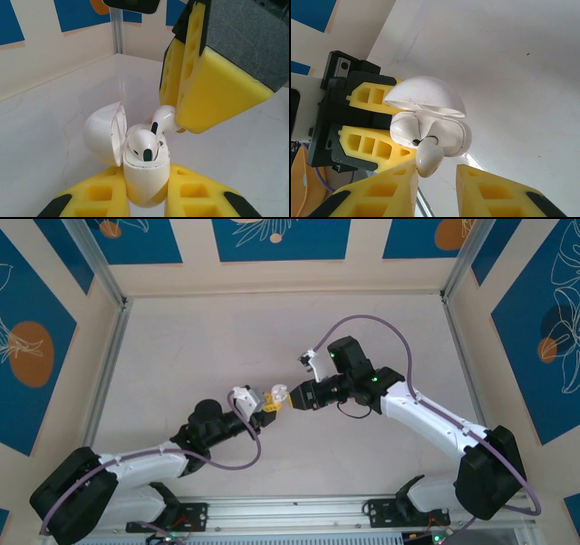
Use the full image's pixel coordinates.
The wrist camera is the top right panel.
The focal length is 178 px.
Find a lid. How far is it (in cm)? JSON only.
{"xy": [427, 93], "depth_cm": 8.5}
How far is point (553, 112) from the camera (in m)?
0.215
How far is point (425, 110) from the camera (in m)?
0.094
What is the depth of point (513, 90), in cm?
25.2
